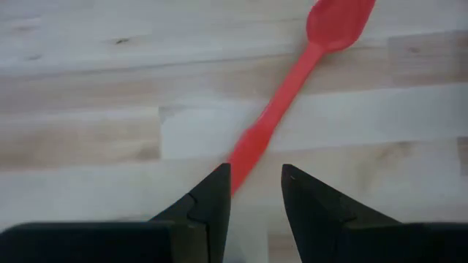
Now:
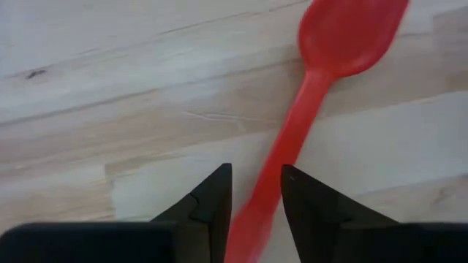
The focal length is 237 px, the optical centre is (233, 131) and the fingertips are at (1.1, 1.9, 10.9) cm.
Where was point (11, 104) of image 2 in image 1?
[101, 59]
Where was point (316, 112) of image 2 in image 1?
[307, 77]
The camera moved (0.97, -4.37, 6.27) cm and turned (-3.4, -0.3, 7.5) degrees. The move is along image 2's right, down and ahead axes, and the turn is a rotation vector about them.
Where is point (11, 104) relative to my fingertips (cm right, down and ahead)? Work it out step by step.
Match in image 1: (101, 59)
Lens distortion: small
Without the rotation = (101, 59) rotated by (3.4, 0.3, -7.5) degrees = (91, 62)
Parallax in x = 91 - 11 = 80 px
Pixels from centre = 91 - 233 = -142 px
Depth = (focal length * move right - pixels from centre * move ahead) / parallax = (237 * 0.97 - (-142) * 6.27) / 80 = (229.89 - (-890.34)) / 80 = 1120.23 / 80 = 14.0 cm
Right of the camera ~ -13.3 cm
Down from the camera ~ -1.7 cm
Offset = (right, down, depth) - fingertips = (-13.3, -1.7, 14.0) - (1.1, 1.9, 10.9) = (-14.4, -3.6, 3.1) cm
Would closing now pinch that exact spot? no
